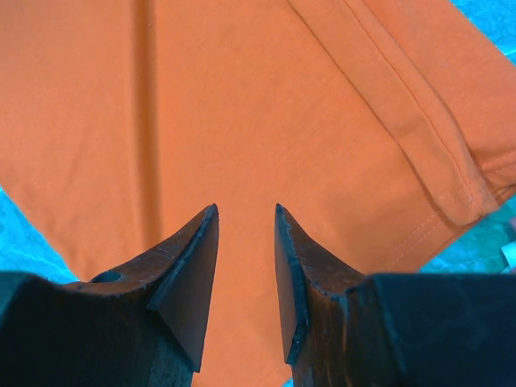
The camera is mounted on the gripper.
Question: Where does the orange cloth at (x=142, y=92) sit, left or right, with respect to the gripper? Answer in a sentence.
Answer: Pretty sure it's left.

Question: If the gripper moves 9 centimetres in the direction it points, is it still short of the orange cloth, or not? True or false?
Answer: True.

